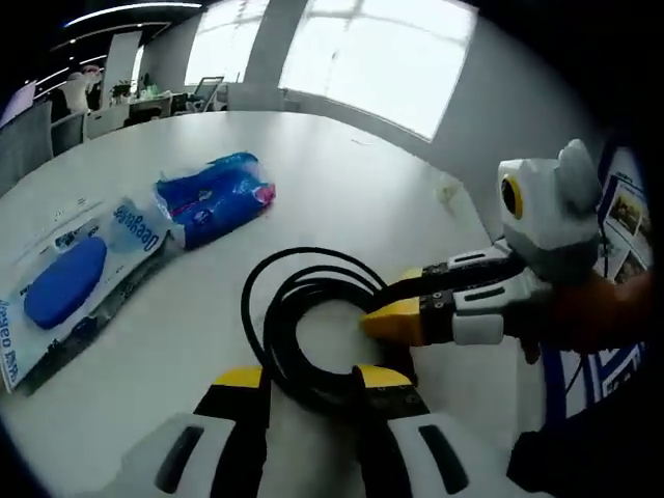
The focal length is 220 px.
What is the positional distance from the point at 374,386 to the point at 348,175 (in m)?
0.351

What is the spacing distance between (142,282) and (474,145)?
1921 mm

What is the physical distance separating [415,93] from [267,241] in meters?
1.812

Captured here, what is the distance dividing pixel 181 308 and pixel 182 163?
10.94 inches

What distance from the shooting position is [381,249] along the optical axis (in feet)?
0.788

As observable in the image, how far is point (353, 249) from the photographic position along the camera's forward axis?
0.226m

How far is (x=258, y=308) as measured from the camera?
0.152 metres

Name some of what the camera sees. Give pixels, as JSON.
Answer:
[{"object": "coiled black cable", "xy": [311, 332]}]

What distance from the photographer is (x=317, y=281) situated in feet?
0.581

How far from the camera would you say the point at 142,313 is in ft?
0.389

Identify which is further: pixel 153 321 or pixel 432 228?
pixel 432 228

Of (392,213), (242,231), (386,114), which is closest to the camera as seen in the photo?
(242,231)

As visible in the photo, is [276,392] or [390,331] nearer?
[276,392]

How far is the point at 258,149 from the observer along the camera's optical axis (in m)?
0.368

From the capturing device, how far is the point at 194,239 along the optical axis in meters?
0.172

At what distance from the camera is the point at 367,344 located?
15.5 centimetres

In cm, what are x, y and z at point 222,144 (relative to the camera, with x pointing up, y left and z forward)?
(23.8, 20.4, 36.1)

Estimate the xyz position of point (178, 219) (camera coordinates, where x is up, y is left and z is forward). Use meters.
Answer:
(0.039, 0.130, 0.163)
